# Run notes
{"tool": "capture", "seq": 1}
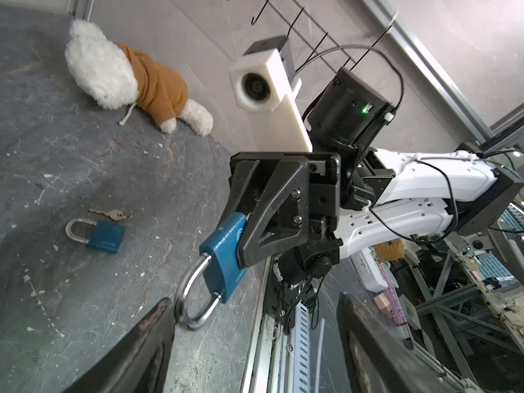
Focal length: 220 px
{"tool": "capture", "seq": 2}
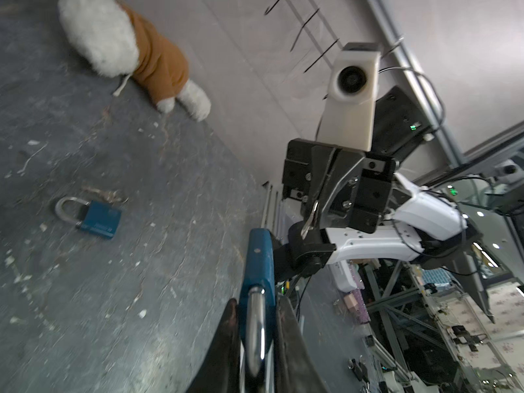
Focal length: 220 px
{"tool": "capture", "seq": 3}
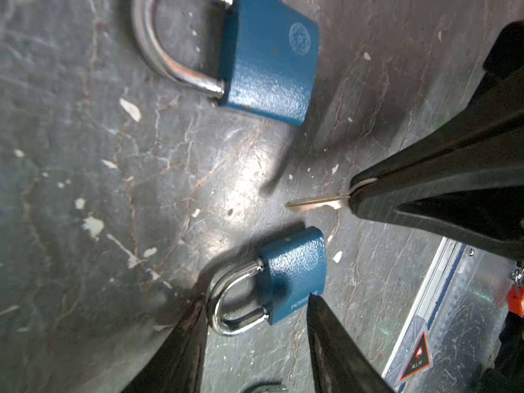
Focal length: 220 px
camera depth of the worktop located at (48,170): 6.2 centimetres
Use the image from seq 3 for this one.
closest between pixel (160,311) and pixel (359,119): pixel (160,311)
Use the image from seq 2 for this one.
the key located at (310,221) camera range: 15.4 centimetres
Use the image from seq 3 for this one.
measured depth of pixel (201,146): 8.3 centimetres
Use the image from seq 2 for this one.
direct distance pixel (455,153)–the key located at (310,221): 67.1 centimetres
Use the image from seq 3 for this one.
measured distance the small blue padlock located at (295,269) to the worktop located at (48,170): 9.7 centimetres
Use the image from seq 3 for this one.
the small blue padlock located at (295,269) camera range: 10.6 centimetres
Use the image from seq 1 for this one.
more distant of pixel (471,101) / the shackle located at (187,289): pixel (471,101)
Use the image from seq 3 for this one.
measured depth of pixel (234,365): 12.0 centimetres
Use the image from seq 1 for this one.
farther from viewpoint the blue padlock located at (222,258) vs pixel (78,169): pixel (78,169)
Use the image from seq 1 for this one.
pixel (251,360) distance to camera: 33.7 centimetres
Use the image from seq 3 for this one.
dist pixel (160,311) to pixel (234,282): 3.1 centimetres
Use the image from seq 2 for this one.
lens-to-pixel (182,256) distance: 33.8 centimetres
